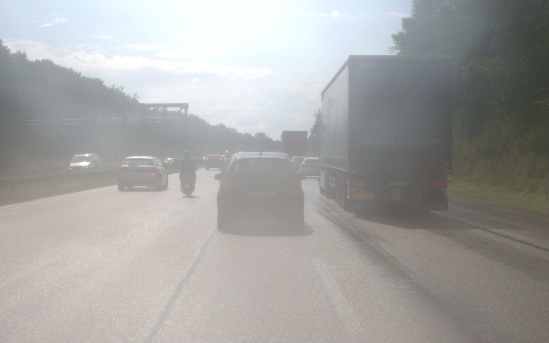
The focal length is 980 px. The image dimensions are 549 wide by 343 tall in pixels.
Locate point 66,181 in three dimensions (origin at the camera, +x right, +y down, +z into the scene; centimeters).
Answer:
(-895, 59, 4246)

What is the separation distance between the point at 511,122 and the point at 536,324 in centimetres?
5392

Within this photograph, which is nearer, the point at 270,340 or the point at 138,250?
the point at 270,340

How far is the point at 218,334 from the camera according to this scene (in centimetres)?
840

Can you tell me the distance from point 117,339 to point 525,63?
3747cm

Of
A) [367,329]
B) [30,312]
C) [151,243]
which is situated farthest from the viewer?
[151,243]

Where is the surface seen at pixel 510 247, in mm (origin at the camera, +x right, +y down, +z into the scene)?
(4036, 1336, 16642)

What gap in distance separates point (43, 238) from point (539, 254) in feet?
28.5

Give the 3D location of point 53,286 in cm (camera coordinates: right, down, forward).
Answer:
(-249, 134, 1116)

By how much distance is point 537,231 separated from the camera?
66.2 ft

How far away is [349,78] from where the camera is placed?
23399 millimetres

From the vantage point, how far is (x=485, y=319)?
9.38m

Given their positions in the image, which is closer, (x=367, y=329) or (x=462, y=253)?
(x=367, y=329)

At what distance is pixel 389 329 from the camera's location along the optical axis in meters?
8.59

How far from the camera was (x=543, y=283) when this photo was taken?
11.8 m

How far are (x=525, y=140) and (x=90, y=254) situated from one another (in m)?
36.5

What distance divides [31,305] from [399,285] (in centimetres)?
430

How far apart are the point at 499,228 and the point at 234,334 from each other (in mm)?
13406

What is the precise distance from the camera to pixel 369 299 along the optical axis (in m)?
10.4

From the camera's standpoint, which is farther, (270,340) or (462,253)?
(462,253)

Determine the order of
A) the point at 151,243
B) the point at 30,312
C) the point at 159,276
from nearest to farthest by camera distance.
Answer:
1. the point at 30,312
2. the point at 159,276
3. the point at 151,243

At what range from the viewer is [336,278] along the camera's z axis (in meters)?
12.1

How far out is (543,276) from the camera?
12.6 meters
